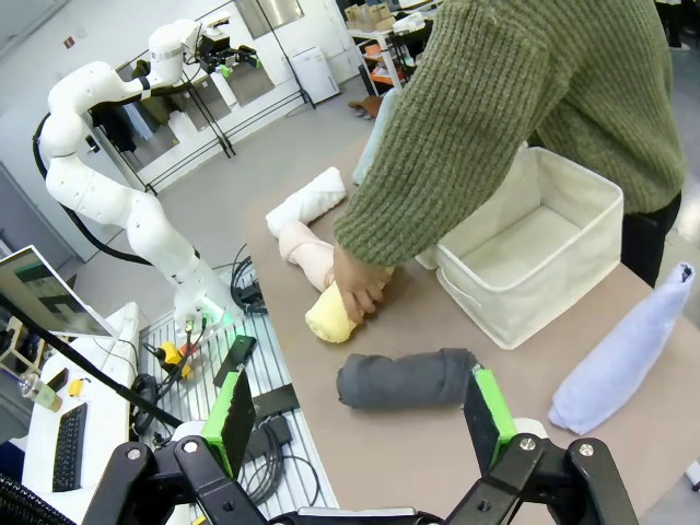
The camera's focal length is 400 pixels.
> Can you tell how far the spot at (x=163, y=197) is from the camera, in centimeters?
417.2 cm.
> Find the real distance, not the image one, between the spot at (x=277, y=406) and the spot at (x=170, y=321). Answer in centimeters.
It comes to 58.4 cm.
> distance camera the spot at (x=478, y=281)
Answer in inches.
About 19.9 in.
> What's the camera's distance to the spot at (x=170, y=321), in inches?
Looks like 46.9 in.
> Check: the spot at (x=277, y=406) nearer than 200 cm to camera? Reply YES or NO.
YES
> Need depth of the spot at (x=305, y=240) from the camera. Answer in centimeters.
Its depth is about 81.0 cm.
